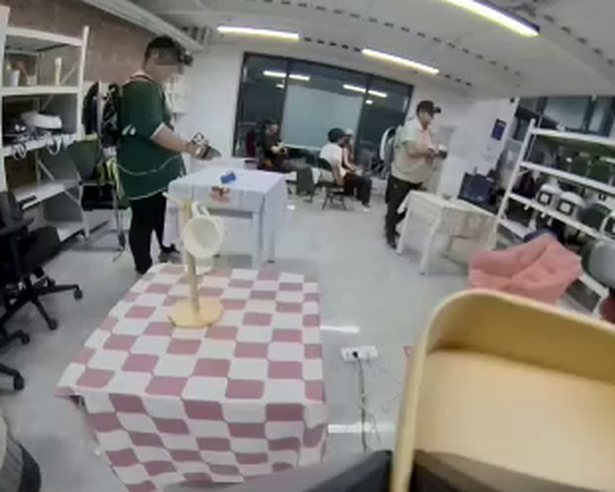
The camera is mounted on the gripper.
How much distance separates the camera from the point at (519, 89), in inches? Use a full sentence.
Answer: The point at (519, 89) is at a depth of 168 in.
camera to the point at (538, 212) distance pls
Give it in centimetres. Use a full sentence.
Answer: The point at (538, 212) lies at roughly 331 cm from the camera.
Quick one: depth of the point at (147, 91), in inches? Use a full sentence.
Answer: The distance from the camera to the point at (147, 91) is 71 in.
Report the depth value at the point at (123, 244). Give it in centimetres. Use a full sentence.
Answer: The range from the camera to the point at (123, 244) is 290 cm.
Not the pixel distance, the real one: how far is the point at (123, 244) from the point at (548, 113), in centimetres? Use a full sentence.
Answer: In the real scene, the point at (123, 244) and the point at (548, 113) are separated by 902 cm, point to point.
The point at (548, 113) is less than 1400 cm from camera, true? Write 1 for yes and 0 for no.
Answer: 1
